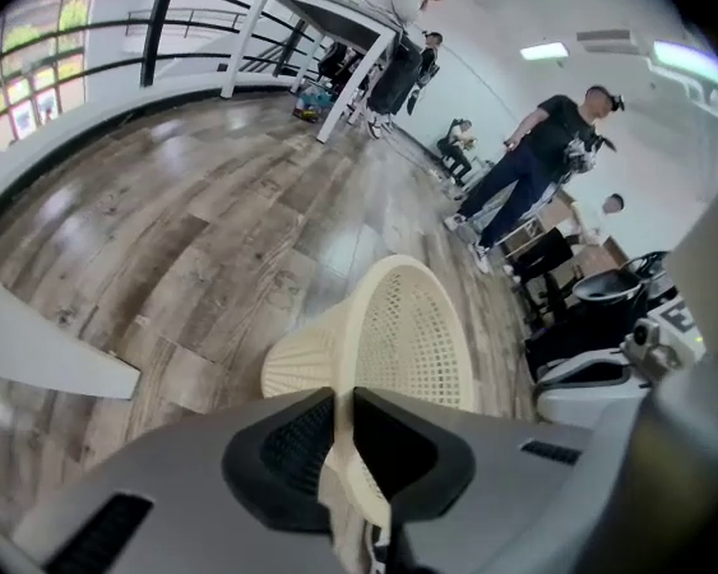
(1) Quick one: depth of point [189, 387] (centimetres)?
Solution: 23.0 cm
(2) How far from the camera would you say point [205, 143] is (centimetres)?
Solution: 49.1 cm
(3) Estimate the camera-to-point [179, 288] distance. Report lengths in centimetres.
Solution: 28.8 cm
